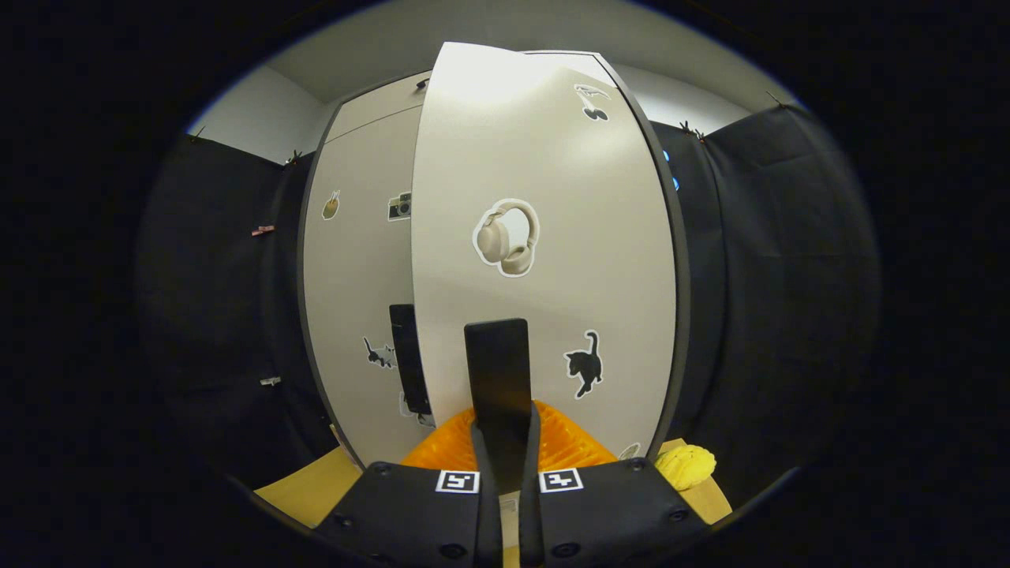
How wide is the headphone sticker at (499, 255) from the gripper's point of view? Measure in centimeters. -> 3.5 centimetres or so.
